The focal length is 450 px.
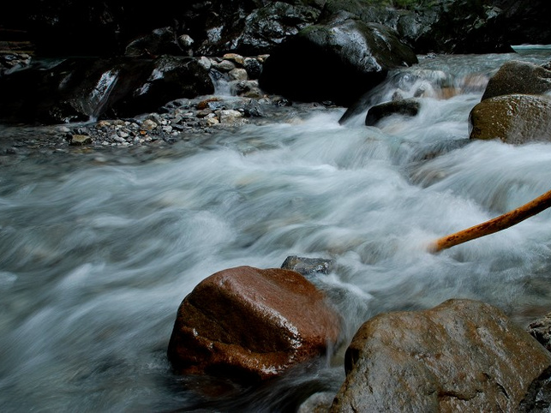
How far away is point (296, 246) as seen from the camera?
4.31 meters

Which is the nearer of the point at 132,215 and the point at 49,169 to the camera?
the point at 132,215

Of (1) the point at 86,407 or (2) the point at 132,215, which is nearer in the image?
(1) the point at 86,407

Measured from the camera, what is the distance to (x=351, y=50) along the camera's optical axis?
9690 mm

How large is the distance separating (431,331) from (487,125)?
14.6 ft

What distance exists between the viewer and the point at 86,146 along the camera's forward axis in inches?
313

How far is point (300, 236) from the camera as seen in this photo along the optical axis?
4456mm

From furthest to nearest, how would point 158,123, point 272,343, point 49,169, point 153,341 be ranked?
1. point 158,123
2. point 49,169
3. point 153,341
4. point 272,343

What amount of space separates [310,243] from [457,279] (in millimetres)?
1415

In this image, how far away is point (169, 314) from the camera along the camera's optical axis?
3.43 meters

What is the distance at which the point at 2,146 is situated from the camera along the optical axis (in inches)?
313

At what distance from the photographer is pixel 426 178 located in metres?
5.38

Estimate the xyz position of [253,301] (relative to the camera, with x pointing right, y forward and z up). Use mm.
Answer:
(-126, 2563, -539)

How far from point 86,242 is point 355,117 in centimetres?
572

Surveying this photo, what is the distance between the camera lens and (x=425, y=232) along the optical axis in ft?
13.8

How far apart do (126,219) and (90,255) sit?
37.0 inches

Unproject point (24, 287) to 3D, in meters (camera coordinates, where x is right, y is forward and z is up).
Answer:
(-2.23, 4.06, -0.72)

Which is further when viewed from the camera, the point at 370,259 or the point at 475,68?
the point at 475,68

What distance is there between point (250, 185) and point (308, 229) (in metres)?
1.68

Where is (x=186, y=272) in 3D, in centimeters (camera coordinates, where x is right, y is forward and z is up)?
(-81, 412, -60)

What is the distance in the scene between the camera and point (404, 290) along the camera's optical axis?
3369mm

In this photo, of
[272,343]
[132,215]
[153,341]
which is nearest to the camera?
[272,343]

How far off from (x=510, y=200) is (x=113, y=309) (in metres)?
3.89
